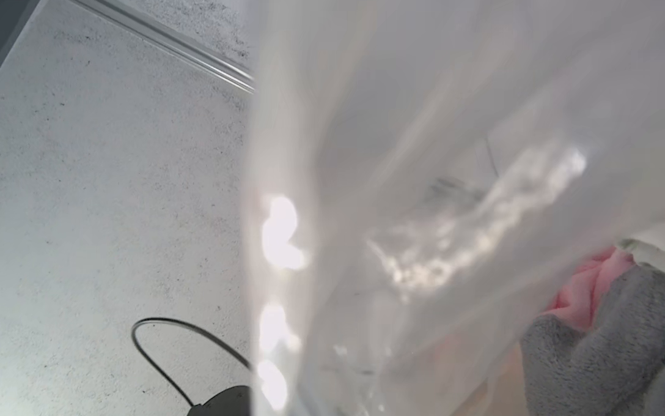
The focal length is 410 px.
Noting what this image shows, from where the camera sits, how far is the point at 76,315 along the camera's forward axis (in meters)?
0.71

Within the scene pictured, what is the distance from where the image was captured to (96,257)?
73.4 centimetres

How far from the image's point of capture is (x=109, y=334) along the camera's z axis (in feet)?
2.33

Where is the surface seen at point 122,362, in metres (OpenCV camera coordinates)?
(-0.375, 0.259, 0.706)

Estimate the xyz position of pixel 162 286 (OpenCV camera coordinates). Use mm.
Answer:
(-312, 137, 743)

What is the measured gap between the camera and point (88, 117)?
0.78 metres

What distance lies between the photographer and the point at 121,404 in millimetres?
690

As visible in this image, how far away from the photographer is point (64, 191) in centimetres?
74.9

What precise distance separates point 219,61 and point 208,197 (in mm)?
246

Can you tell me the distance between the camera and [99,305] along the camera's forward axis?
718mm

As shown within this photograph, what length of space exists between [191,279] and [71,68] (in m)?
0.43

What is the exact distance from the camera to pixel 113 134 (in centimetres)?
78.3

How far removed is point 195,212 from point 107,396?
33.9 centimetres

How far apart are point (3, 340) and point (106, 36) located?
54.5 centimetres

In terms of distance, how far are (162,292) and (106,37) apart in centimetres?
46.4

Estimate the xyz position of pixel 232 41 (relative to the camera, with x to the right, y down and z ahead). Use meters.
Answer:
(-0.177, -0.268, 0.762)

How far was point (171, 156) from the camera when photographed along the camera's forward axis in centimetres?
78.9

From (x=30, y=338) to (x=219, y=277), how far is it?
0.33 metres
